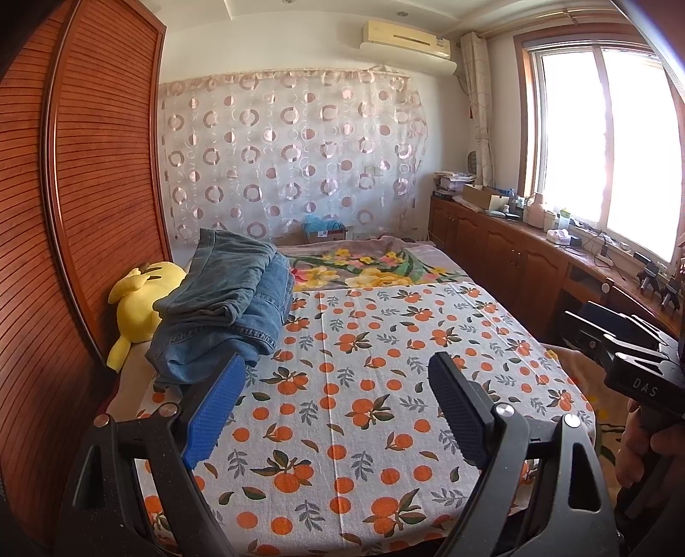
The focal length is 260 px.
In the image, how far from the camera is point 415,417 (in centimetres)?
29.5

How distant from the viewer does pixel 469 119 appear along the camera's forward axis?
196.3 cm

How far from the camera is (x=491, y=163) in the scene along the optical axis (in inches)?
72.00

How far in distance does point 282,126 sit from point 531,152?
78.35 inches

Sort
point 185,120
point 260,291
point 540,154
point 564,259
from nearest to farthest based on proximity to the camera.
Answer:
point 260,291 < point 564,259 < point 540,154 < point 185,120

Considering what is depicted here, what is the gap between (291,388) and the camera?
338mm

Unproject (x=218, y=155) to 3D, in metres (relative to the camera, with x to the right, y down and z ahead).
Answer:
(-0.937, -1.065, 1.773)

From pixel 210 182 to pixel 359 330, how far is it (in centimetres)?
199.1

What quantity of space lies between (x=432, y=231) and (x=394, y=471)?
2.362 m

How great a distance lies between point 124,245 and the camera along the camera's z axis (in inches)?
30.59

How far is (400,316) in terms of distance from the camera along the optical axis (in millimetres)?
489

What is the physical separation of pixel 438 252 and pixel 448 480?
1516 millimetres

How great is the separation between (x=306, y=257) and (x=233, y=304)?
1.131 m

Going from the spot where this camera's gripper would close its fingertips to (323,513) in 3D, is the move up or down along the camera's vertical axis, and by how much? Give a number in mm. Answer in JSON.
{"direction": "down", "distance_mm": 182}

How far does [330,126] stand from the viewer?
1849mm

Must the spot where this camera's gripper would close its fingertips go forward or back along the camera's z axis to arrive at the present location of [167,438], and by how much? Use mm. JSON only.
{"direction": "back", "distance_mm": 74}

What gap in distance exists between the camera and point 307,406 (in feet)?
1.024

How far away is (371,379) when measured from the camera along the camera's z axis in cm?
35.3

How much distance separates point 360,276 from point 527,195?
5.280 feet

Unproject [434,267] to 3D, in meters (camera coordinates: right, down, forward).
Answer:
(0.528, -0.119, 1.359)

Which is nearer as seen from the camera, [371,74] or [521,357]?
[521,357]

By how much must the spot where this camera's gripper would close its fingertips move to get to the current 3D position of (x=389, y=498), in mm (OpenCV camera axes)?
(54, 175, 72)

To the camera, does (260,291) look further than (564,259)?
No

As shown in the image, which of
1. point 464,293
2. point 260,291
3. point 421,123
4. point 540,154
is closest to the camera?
point 260,291

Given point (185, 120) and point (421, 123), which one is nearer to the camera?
point (185, 120)

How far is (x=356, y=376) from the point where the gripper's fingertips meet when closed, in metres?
0.247

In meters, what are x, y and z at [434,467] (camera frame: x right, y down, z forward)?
(0.109, 0.196, 0.230)
